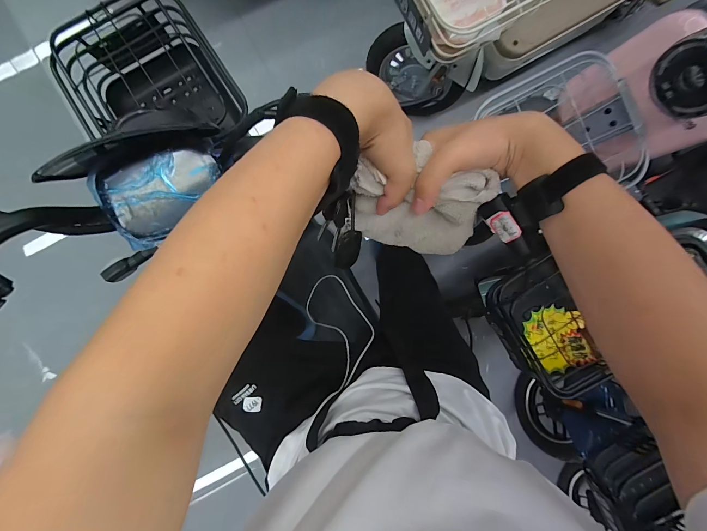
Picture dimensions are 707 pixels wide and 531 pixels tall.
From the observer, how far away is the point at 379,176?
28.9cm

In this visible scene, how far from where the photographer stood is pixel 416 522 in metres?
0.22

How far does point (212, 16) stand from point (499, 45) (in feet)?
3.56

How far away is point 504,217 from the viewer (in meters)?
0.31

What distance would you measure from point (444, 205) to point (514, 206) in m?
0.07

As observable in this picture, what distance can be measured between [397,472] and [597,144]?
815 millimetres

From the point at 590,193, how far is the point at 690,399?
0.498 feet

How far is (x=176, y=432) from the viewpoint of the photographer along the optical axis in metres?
0.14

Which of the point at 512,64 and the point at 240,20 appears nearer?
the point at 512,64

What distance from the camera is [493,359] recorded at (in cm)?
143.6

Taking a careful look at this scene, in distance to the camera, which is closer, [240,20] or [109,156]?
[109,156]

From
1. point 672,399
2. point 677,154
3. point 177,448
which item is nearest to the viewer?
point 177,448

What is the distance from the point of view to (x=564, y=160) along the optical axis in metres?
0.25

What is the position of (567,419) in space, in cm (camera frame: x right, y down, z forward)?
(77.8, 55.9, 111.3)

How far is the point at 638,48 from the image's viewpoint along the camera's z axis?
634 mm

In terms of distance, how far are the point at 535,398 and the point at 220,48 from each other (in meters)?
1.95

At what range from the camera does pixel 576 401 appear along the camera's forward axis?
103.4 cm

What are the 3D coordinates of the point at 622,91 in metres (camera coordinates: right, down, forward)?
(0.552, -0.355, 0.628)

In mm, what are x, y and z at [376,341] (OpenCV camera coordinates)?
(41, 135, 544)

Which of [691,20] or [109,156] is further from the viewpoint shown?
[691,20]

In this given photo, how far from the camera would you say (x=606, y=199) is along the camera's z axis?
234 mm

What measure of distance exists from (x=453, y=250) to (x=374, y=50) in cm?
104.0

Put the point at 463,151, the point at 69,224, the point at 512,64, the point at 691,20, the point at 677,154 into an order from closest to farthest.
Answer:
the point at 463,151
the point at 69,224
the point at 691,20
the point at 512,64
the point at 677,154
